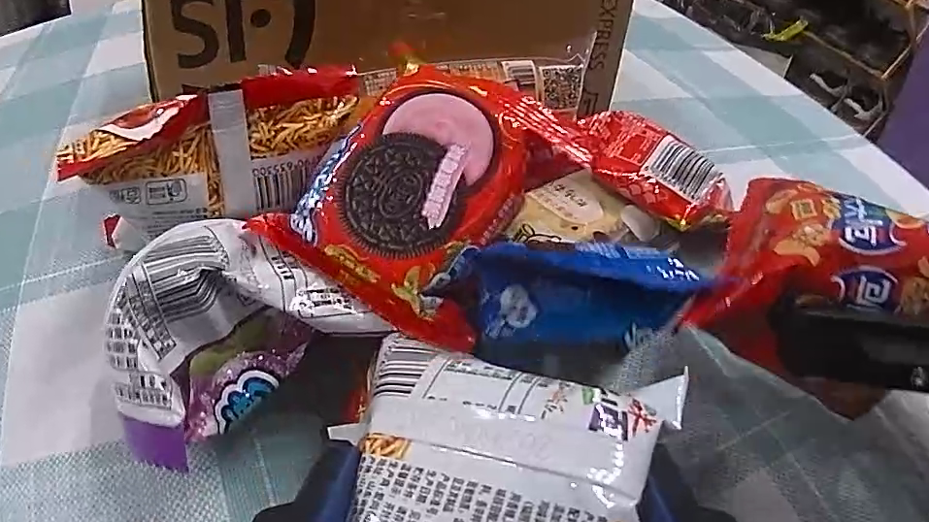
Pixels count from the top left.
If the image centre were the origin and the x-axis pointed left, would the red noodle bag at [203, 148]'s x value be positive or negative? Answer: Positive
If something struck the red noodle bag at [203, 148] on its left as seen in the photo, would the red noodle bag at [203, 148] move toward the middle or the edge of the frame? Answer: The middle
